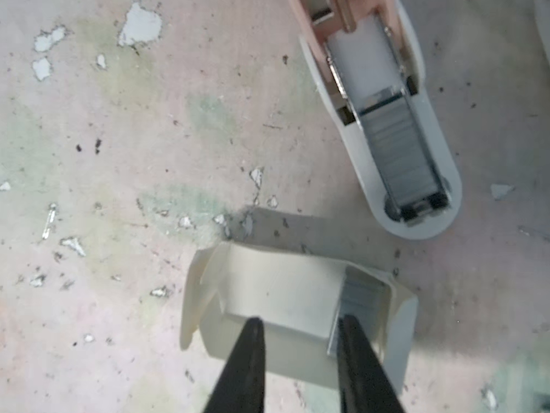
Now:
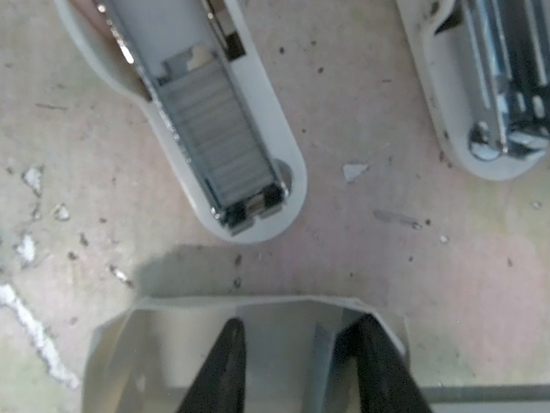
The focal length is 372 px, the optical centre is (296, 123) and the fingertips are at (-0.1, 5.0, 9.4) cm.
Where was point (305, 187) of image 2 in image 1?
[460, 199]
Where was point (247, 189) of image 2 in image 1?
[416, 194]
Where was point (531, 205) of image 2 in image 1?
out of view
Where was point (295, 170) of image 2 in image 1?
[452, 184]
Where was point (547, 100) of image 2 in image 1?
out of view
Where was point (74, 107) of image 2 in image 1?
[287, 127]
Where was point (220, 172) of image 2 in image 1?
[398, 179]
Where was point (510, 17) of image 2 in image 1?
out of view
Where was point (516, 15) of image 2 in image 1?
out of view
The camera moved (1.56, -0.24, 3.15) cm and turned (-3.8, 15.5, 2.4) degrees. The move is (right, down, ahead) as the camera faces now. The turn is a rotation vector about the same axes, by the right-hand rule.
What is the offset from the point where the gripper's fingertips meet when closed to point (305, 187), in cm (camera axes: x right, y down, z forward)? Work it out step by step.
Match in image 1: (460, 199)
Lens distortion: small
With the camera's turn undone = (460, 199) rotated by (3.8, -15.5, -2.4) degrees = (351, 164)
Shift in x = 351 - 305 = 46 px
Pixels from centre = 351 - 296 = 55 px
Depth = (focal length * move right - pixels from centre * move ahead) / shift = (372 * 1.56 - 55 * 3.15) / 46 = (580.32 - 173.25) / 46 = 407.07 / 46 = 8.8 cm
Right of the camera = (x - centre x) * depth / focal length = (305 - 296) * 8.8 / 372 = 0.2 cm
Down from the camera = (y - centre y) * depth / focal length = (187 - 123) * 8.8 / 372 = 1.5 cm
Offset = (right, down, depth) - fingertips = (0.2, 1.5, 8.8) - (-0.1, 5.0, 9.4) = (0.3, -3.5, -0.6) cm
Between the fingers? no
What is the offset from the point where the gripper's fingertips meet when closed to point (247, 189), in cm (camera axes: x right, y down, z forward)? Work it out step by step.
Match in image 1: (416, 194)
Lens distortion: small
With the camera's turn undone = (416, 194) rotated by (3.8, -15.5, -2.4) degrees = (313, 163)
Shift in x = 313 - 247 = 66 px
Pixels from centre = 313 - 296 = 17 px
Depth = (focal length * move right - pixels from centre * move ahead) / shift = (372 * 1.56 - 17 * 3.15) / 66 = (580.32 - 53.55) / 66 = 526.77 / 66 = 8.0 cm
Right of the camera = (x - centre x) * depth / focal length = (247 - 296) * 8.0 / 372 = -1.1 cm
Down from the camera = (y - centre y) * depth / focal length = (189 - 123) * 8.0 / 372 = 1.4 cm
Offset = (right, down, depth) - fingertips = (-1.1, 1.4, 8.0) - (-0.1, 5.0, 9.4) = (-1.0, -3.6, -1.4) cm
Between the fingers? no
